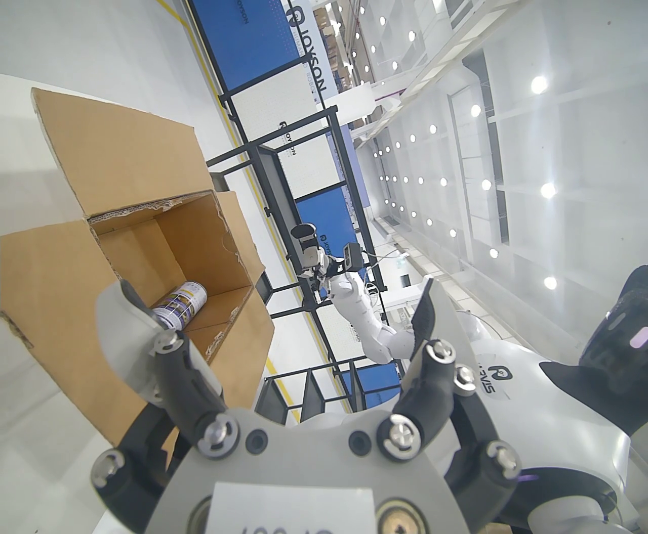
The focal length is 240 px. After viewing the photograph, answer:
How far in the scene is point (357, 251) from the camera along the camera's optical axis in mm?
568

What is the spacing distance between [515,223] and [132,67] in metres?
5.663

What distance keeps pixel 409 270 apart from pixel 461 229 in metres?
1.471

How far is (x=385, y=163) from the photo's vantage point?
243.07 inches

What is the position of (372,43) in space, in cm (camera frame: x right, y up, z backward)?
(128.6, 466.3, -469.1)

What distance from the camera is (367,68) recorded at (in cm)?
492.1

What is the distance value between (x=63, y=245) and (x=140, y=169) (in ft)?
0.528

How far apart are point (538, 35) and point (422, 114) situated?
7.859 feet

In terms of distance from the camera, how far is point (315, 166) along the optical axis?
298.4cm

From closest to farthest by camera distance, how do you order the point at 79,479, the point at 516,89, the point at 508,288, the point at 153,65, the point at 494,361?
the point at 79,479
the point at 494,361
the point at 153,65
the point at 516,89
the point at 508,288

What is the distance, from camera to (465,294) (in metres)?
5.330

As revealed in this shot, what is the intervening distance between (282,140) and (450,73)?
145.86 inches

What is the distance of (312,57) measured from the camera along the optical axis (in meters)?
2.581

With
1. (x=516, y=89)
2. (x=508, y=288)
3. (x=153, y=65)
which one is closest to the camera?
(x=153, y=65)

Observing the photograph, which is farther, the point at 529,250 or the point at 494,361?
the point at 529,250

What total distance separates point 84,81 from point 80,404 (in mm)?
1742

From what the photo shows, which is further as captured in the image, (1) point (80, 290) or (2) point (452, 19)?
(2) point (452, 19)

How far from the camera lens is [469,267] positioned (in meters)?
5.384

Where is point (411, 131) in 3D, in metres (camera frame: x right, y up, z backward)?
(2.394, 3.285, -5.539)

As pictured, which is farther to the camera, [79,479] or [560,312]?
[560,312]

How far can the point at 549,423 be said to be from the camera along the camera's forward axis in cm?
30.3

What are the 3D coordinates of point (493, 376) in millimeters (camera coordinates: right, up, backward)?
(302, -173, -382)

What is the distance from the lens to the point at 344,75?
444.8 centimetres
